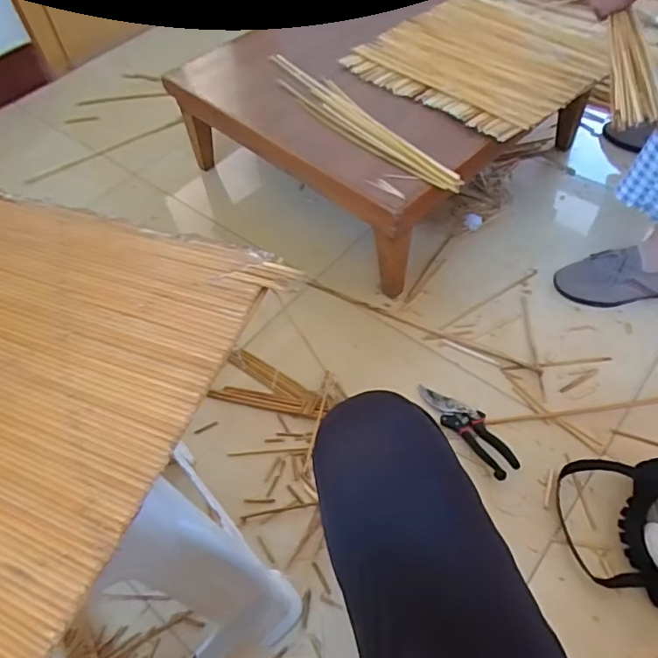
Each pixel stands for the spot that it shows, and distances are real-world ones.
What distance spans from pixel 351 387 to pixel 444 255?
0.360m

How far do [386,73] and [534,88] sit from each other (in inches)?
11.13

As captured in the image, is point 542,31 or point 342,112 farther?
point 542,31

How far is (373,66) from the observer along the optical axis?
42.86 inches

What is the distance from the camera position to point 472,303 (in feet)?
3.333

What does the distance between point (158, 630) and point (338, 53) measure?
1089 mm

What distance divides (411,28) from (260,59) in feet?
1.079

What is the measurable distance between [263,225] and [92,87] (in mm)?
755

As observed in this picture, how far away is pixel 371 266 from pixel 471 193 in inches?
12.86

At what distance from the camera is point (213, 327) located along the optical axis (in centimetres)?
44.5

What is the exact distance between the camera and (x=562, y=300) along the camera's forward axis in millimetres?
1008

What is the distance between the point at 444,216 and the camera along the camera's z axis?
117.6 centimetres

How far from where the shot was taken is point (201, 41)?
61.72 inches

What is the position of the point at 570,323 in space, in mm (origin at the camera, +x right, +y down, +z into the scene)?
(434, -10, 975)

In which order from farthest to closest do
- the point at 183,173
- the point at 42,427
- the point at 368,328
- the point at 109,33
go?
the point at 109,33, the point at 183,173, the point at 368,328, the point at 42,427

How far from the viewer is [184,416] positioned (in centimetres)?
40.7

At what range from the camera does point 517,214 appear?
43.72 inches

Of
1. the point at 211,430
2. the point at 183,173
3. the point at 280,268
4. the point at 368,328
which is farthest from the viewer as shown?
the point at 183,173

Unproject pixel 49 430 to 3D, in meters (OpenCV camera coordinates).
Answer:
(-0.212, 0.077, 0.412)

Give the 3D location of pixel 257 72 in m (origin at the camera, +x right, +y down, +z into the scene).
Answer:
(-0.149, -0.537, 1.137)

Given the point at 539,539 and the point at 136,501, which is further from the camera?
the point at 539,539

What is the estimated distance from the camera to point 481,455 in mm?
826
